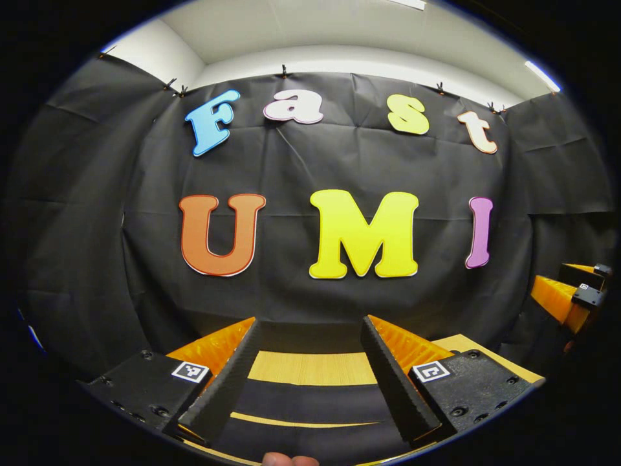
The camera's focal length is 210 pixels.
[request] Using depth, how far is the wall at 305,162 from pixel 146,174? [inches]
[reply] 27 inches
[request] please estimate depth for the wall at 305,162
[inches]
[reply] 26 inches
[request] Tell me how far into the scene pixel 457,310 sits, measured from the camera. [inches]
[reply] 25 inches
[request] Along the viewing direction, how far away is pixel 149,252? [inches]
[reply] 25 inches
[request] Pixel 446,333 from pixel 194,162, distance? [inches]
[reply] 50 inches
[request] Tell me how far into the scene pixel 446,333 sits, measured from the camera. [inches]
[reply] 25 inches
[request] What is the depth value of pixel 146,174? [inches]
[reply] 25 inches
